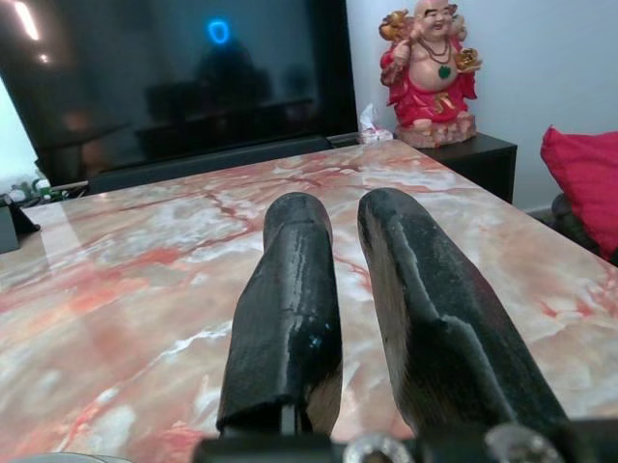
**Question:** Which of the spot at (533, 261) and the spot at (579, 329) is the camera farther from?
**Answer:** spot at (533, 261)

**Question:** What's the camera's distance to the spot at (140, 325) in mm? Number only.
**Answer:** 334

**Question:** So how much further back is the spot at (360, 127) than the spot at (522, 218), then in mm? Number only.
**Answer:** 907

**Question:** What is the distance between the camera and the spot at (154, 305) in mm? Number only.
**Answer:** 361

**Question:** I'd like the distance from the camera to the spot at (156, 354). Use mm. Number only.
**Answer:** 297

